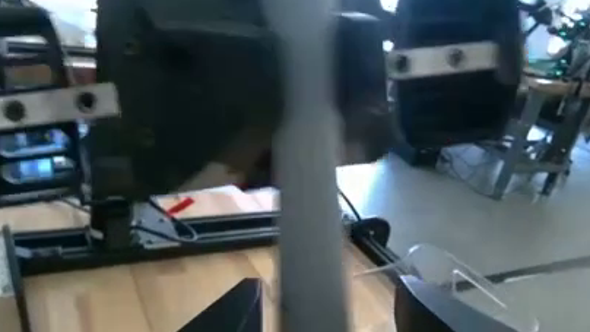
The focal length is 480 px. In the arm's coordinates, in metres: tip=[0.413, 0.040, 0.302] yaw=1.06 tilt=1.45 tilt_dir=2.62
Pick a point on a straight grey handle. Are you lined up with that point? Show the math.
Straight grey handle: at (303, 224)
Where the gripper would land if lowered straight down: (338, 302)
Gap right in the image ≈ -0.011 m
Gap up in the image ≈ -0.001 m
Image right, in the arm's axes = (cos(yaw), sin(yaw)) = (cos(1.06), sin(1.06)) = (0.489, 0.872)
Image up, in the arm's axes = (-sin(yaw), cos(yaw)) = (-0.872, 0.489)
Move = gap right × image right + gap up × image up = -0.011 × (0.489, 0.872) + (-0.001) × (-0.872, 0.489) = (-0.005, -0.010) m
New position = tip + move = (0.413, 0.040) + (-0.005, -0.010) = (0.408, 0.030) m
Distance to move = √((-0.005)² + (-0.010)²) = 0.011 m
Lined up (within 0.02 m)? 0.011 < 0.02, so yes
